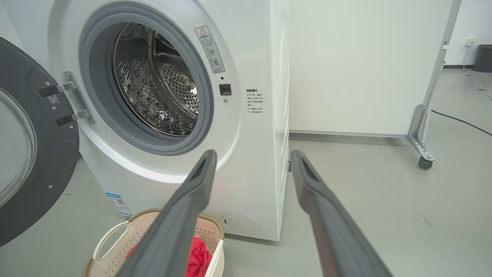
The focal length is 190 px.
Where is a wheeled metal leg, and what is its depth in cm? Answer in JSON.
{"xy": [426, 161], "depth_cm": 76.2}
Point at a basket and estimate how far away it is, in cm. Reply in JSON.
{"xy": [103, 266], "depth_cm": 42.2}
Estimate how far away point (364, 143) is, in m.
1.008
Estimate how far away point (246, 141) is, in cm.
39.0
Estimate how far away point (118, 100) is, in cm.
51.2
